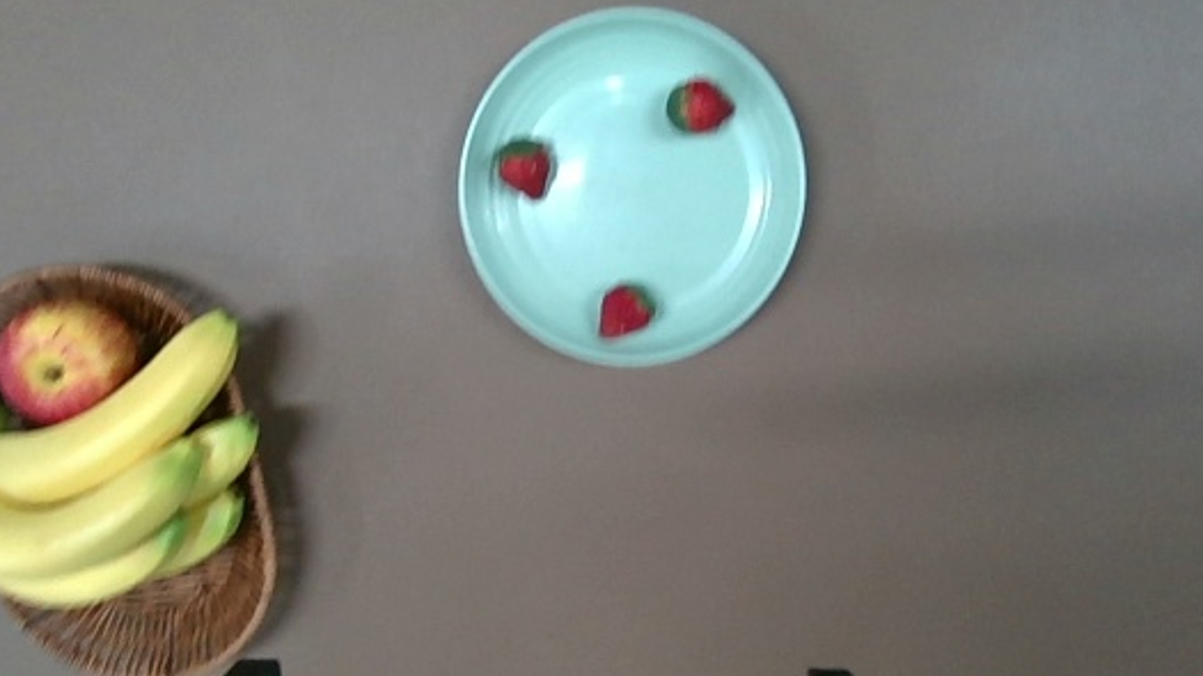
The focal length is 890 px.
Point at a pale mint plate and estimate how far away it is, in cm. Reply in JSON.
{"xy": [681, 214], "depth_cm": 52.6}
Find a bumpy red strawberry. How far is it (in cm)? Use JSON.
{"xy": [697, 104], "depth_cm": 48.9}
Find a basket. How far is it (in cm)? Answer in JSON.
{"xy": [168, 631], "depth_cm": 59.9}
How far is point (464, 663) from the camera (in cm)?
60.3
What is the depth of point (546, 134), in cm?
52.2
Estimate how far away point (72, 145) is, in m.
0.55
